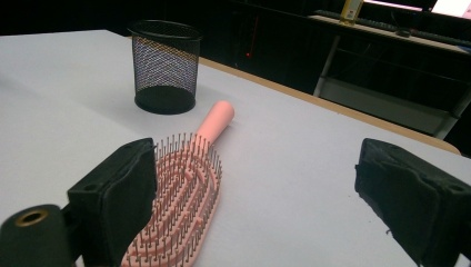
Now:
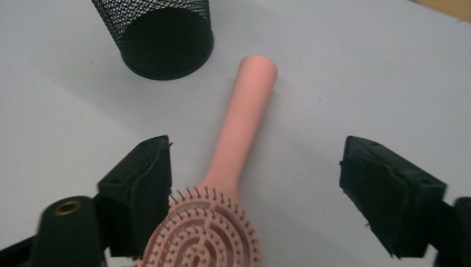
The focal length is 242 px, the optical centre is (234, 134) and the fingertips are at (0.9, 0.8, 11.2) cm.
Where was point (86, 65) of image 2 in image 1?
[108, 102]
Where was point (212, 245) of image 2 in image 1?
[188, 174]
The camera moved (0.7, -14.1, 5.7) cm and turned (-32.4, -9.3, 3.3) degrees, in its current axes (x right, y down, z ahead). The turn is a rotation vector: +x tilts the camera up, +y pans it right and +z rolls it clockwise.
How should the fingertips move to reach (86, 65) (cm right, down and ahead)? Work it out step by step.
Same point in image 1: (108, 102)
Lens distortion: small
With the camera's turn undone = (108, 102) rotated by (32.4, 9.3, -3.3) degrees = (123, -49)
Parallax in y = -49 - 65 = -114 px
Pixels from centre = -49 - 134 = -183 px
Depth = (focal length · move down - pixels from centre · move ahead) / parallax = (242 · (-14.1) - (-183) · 5.7) / (-114) = (-3412.2 - (-1043.1)) / (-114) = -2369.1 / (-114) = 20.8 cm
Right of the camera ≈ -12.9 cm
Down from the camera ≈ -6.0 cm
Offset = (right, down, depth) - fingertips = (-12.9, -6.0, 20.8) - (0.9, 0.8, 11.2) = (-13.8, -6.8, 9.6) cm
Between the fingers? no
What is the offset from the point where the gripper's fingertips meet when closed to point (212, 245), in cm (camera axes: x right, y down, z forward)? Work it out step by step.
Same point in image 1: (188, 174)
Lens distortion: small
With the camera's turn undone = (188, 174) rotated by (32.4, 9.3, -3.3) degrees = (225, 33)
Parallax in y = 33 - 245 = -212 px
Pixels from centre = 33 - 134 = -101 px
Depth = (focal length · move down - pixels from centre · move ahead) / parallax = (242 · (-14.1) - (-101) · 5.7) / (-212) = (-3412.2 - (-575.7)) / (-212) = -2836.5 / (-212) = 13.4 cm
Right of the camera = (x - centre x) · depth / focal length = (212 - 234) · 13.4 / 242 = -1.2 cm
Down from the camera = (y - centre y) · depth / focal length = (245 - 134) · 13.4 / 242 = 6.1 cm
Offset = (right, down, depth) - fingertips = (-1.2, 6.1, 13.4) - (0.9, 0.8, 11.2) = (-2.1, 5.3, 2.2) cm
Between the fingers? no
